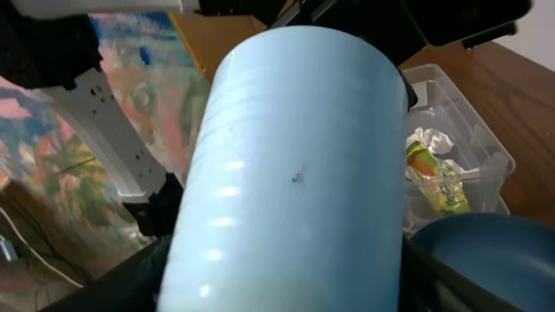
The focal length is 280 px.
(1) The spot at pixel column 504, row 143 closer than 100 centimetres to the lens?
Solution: yes
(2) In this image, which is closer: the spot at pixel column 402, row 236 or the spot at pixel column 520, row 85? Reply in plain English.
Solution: Looks like the spot at pixel column 402, row 236.
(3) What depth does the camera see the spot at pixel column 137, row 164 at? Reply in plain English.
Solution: Maybe 40.8 centimetres.
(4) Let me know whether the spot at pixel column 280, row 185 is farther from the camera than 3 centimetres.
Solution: yes
